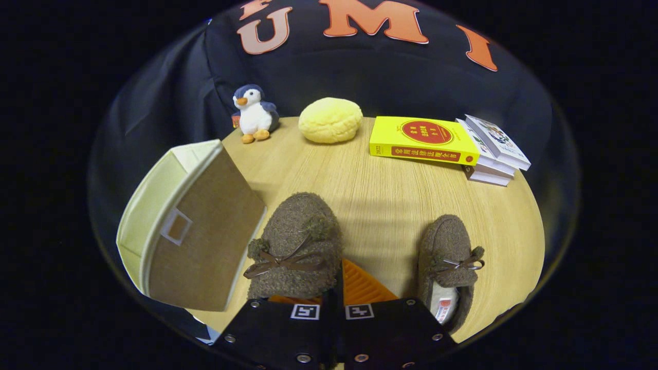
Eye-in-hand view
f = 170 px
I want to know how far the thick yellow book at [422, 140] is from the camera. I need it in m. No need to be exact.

Its depth is about 0.33 metres.

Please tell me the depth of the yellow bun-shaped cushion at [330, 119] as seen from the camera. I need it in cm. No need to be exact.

Approximately 36 centimetres.

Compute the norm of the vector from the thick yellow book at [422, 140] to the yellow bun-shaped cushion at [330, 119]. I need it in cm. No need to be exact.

Roughly 22 centimetres.

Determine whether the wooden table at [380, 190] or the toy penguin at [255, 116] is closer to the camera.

The wooden table sits closer.

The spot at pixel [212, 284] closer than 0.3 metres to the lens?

yes

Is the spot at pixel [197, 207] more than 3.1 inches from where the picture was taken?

yes

